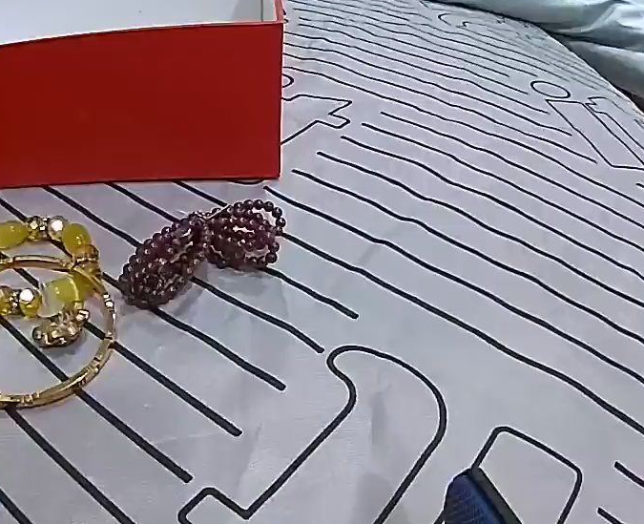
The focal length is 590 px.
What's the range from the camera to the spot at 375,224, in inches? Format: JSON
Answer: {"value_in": 8.7}
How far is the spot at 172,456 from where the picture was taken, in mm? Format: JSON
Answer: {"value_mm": 139}
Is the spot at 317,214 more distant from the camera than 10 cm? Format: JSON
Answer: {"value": true}
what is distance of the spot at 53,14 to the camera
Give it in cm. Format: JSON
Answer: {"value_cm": 34.0}
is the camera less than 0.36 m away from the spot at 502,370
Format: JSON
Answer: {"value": true}
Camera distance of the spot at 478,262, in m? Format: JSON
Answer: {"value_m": 0.209}
